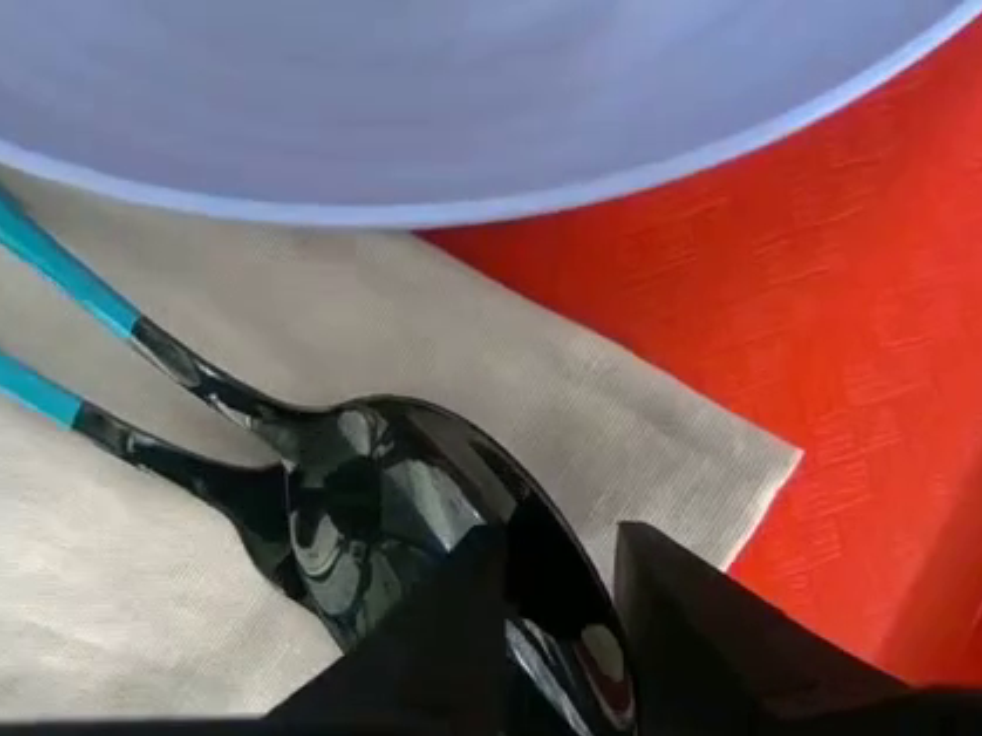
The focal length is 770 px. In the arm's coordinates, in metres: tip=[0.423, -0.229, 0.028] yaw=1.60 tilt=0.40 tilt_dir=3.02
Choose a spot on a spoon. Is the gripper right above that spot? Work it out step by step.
Spoon: at (399, 472)
Going straight down, the gripper lands at: (555, 552)
Error right in the image ≈ -0.023 m
Error up in the image ≈ 0.011 m
Image right, in the arm's axes = (cos(yaw), sin(yaw)) = (cos(1.60), sin(1.60)) = (-0.029, 1.000)
Image up, in the arm's axes = (-sin(yaw), cos(yaw)) = (-1.000, -0.029)
Move = error right × image right + error up × image up = -0.023 × (-0.029, 1.000) + 0.011 × (-1.000, -0.029) = (-0.010, -0.023) m
New position = tip + move = (0.423, -0.229) + (-0.010, -0.023) = (0.413, -0.252) m
Length of the move = √((-0.010)² + (-0.023)²) = 0.025 m
Lined up (within 0.02 m)? 0.025 ≥ 0.02, so no
